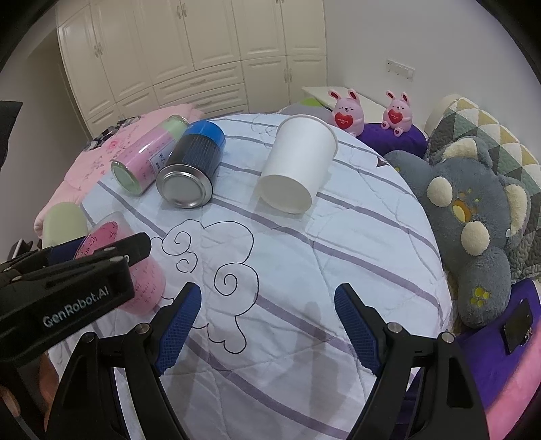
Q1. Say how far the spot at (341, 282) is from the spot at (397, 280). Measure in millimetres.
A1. I get 51 millimetres.

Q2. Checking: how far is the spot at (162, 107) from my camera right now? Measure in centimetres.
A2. Roughly 145.4 centimetres.

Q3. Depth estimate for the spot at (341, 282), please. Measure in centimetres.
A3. It's roughly 15.4 centimetres from the lens.

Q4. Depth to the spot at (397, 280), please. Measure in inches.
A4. Maybe 5.8 inches.

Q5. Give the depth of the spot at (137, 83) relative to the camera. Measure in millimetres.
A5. It's 1199 millimetres away.

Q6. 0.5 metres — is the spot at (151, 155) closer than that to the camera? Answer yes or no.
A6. yes

